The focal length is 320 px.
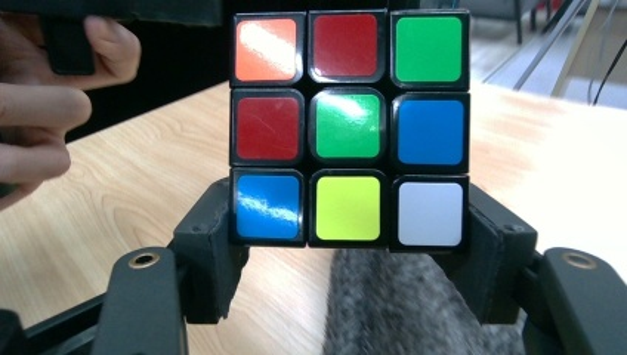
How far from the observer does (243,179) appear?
2.85 inches

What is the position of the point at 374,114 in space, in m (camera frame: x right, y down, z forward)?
(0.014, -0.014, 0.071)

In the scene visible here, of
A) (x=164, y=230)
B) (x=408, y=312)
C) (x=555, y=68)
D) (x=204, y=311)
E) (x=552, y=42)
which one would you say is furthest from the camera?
(x=555, y=68)

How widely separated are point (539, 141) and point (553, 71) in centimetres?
190.0

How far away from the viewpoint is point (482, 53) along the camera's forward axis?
2.465 m

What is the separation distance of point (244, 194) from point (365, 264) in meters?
0.132

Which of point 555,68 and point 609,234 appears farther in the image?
point 555,68

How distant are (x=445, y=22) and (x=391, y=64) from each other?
14 millimetres

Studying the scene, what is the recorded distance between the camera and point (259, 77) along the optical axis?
73mm

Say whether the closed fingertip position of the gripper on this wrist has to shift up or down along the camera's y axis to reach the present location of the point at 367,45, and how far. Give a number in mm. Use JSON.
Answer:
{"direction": "up", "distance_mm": 35}

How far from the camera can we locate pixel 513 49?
8.220ft

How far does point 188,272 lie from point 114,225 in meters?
0.256

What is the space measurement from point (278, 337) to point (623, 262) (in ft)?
0.770

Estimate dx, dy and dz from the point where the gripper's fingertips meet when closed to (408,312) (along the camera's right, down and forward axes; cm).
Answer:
(3.8, 5.9, 4.3)

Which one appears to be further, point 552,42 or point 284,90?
point 552,42

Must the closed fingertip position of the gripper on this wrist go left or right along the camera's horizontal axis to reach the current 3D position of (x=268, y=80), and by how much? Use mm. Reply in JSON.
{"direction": "left", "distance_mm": 19}

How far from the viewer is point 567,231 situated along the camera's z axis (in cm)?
24.1

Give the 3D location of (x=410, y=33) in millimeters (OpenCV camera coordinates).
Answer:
(21, -31, 68)

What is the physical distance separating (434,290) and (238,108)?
0.445 ft

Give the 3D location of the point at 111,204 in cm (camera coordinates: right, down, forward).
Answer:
(-18.6, 2.6, 29.5)

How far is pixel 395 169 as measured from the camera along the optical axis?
7.2 cm

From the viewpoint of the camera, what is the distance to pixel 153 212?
0.283 meters

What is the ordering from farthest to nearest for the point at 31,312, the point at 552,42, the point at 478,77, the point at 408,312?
the point at 478,77, the point at 552,42, the point at 31,312, the point at 408,312

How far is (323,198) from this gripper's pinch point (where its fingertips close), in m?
0.041

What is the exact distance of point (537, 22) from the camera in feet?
9.922

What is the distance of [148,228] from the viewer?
267 millimetres

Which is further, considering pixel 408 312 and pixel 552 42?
pixel 552 42
